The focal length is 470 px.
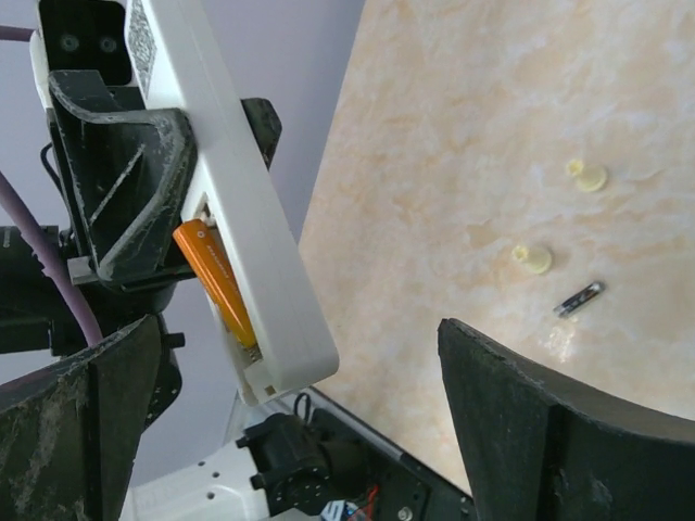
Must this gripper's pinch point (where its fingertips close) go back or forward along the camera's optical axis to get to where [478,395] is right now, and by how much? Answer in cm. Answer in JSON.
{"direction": "back", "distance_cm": 3.1}

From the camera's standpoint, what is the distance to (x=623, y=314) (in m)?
0.382

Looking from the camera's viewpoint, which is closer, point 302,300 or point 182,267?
point 302,300

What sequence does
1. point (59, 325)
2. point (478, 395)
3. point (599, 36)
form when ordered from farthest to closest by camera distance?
point (599, 36) → point (59, 325) → point (478, 395)

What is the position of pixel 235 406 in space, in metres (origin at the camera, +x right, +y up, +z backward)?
(-0.190, -0.246, -0.777)

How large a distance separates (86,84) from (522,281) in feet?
1.274

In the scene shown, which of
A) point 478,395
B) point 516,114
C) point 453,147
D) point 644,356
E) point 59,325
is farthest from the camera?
point 453,147

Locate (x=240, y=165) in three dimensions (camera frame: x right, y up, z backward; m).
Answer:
(-0.031, 0.027, -0.133)

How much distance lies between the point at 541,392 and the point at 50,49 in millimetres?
251

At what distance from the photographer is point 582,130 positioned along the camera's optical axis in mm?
438

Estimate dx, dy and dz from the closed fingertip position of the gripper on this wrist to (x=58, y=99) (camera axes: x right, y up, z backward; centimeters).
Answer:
(-10.8, 9.0, -4.2)

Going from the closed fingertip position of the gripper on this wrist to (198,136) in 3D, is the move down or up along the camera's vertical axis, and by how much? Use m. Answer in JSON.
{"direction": "up", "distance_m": 0.057}

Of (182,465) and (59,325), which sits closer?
(59,325)

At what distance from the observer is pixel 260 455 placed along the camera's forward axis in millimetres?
451

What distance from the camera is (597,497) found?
7.1 cm

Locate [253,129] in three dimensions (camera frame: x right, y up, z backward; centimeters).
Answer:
(-2.9, 4.0, -14.1)

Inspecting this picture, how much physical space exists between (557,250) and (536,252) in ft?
0.055

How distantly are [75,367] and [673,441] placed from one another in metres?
0.103

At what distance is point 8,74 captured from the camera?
517 mm

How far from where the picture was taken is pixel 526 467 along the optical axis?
9.3cm

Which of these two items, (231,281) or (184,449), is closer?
(231,281)

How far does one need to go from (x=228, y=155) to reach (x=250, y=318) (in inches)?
1.87

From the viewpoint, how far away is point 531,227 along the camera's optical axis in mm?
454

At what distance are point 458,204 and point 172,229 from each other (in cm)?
41.0

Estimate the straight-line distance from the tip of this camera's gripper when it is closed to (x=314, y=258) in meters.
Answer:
0.556

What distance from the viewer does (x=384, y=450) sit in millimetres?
525

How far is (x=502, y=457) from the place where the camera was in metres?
0.104
